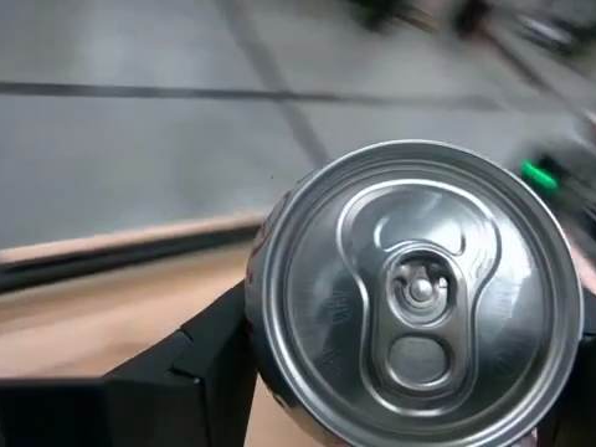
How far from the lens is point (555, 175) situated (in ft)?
6.370

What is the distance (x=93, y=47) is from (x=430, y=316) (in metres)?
2.270

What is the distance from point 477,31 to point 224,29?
282.9cm

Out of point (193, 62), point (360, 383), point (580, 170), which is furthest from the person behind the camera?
point (193, 62)

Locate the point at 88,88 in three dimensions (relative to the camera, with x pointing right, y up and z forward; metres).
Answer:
(-0.895, 0.578, 1.758)

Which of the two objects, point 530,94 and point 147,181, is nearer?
point 147,181

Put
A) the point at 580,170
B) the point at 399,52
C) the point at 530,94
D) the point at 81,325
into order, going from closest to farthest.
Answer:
the point at 81,325 → the point at 580,170 → the point at 399,52 → the point at 530,94

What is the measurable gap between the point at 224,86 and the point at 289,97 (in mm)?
391

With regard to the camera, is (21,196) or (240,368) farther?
(21,196)

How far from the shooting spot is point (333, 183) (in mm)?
84

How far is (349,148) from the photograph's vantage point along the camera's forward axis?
2257 millimetres

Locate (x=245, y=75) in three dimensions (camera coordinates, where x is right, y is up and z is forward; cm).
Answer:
(-29.5, 83.7, 228.8)

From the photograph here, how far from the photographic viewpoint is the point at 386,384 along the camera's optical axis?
7.2cm

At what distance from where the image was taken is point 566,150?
2.004m

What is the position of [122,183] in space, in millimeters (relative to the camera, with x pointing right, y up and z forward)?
(-657, 151, 1535)

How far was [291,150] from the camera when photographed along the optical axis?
2.047 m

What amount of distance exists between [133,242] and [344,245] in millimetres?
392

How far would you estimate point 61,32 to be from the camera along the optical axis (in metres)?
1.907

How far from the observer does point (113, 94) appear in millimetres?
1793

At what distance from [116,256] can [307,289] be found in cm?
37.9

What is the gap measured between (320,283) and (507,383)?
0.039 metres

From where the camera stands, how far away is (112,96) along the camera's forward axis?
1.789 meters
